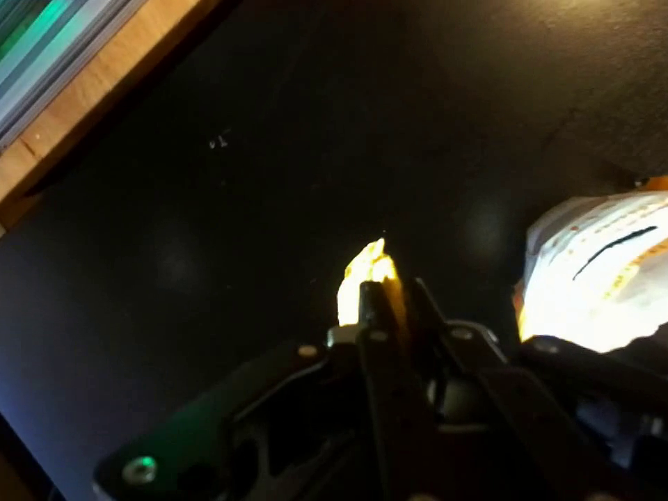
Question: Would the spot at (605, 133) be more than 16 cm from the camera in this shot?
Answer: yes

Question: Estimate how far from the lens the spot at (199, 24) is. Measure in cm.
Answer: 44.7

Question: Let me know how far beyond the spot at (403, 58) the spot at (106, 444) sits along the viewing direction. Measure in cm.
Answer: 14.2

